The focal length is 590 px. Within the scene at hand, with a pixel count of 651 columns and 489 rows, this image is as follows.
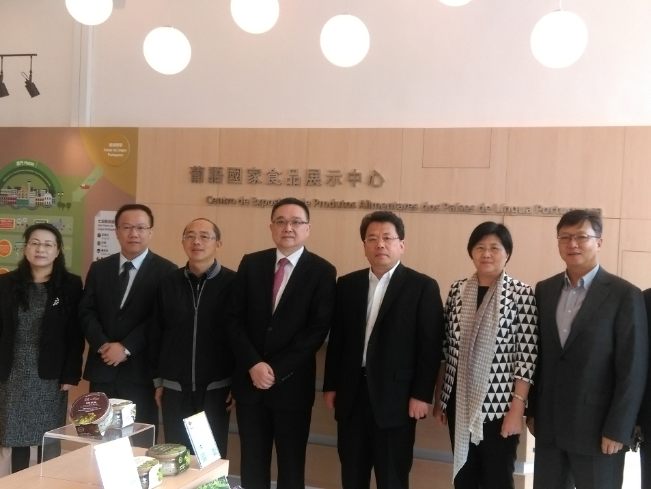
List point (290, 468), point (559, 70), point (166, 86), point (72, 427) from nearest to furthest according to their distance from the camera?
point (72, 427) → point (290, 468) → point (559, 70) → point (166, 86)

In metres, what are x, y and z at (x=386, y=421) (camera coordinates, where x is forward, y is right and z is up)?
(2.69, 0.28, -0.81)

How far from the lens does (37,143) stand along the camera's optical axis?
637 cm

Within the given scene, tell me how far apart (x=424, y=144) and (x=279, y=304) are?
2757 millimetres

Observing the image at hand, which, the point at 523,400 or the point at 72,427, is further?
the point at 523,400

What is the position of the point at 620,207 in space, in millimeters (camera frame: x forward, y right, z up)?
(4698, 2413, 302)

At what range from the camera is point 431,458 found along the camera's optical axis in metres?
3.31

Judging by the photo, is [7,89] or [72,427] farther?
[7,89]

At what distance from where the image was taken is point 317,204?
550 cm

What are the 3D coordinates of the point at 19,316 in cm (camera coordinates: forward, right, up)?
(321, -159, -37)

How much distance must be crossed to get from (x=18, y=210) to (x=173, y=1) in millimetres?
2717

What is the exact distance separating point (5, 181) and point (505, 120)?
5168 mm

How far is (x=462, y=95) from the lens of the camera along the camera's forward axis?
5.27 m

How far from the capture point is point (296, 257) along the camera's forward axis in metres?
3.03

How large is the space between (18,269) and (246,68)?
3.33 meters

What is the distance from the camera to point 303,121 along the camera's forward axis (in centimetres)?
572

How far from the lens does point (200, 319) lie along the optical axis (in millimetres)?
3062

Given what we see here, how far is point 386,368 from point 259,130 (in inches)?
137

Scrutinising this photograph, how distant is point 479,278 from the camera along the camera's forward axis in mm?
2687

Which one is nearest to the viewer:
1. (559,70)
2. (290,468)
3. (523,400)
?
(523,400)

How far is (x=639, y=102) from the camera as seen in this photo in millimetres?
4823

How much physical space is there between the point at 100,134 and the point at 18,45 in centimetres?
155
